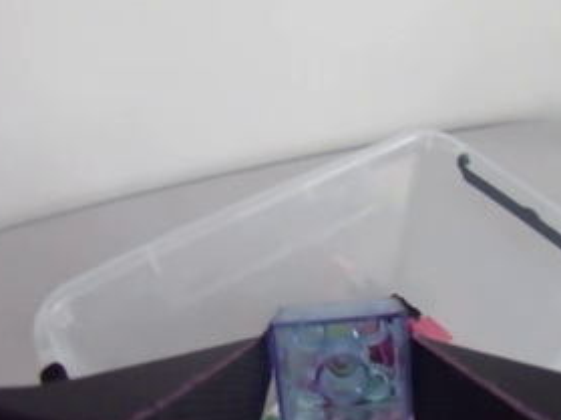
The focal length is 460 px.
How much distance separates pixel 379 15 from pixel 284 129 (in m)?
0.183

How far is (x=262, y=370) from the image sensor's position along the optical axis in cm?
9.8

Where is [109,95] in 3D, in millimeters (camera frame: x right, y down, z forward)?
(-184, -121, 452)

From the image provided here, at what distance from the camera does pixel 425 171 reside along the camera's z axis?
31.0 cm

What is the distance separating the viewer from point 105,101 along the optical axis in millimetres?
454

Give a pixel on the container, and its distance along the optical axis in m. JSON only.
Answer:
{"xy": [527, 222], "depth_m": 0.265}

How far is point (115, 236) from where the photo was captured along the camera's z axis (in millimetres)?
479

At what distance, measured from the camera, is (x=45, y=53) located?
395 mm

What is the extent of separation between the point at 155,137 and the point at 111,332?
0.329 meters

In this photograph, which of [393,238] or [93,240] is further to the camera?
[93,240]

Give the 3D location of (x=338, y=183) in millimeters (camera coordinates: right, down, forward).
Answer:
(35, -16, 275)

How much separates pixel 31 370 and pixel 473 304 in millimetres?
384

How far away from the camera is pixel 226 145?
548 millimetres

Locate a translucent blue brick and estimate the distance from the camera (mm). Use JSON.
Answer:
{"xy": [340, 376], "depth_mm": 99}

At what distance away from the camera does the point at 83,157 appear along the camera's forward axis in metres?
0.486

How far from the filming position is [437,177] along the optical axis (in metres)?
0.309

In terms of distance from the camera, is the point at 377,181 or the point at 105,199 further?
the point at 105,199

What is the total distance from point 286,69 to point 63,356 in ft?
1.357

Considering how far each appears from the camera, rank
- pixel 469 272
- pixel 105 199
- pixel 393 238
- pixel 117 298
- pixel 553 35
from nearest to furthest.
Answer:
pixel 117 298 < pixel 469 272 < pixel 393 238 < pixel 105 199 < pixel 553 35
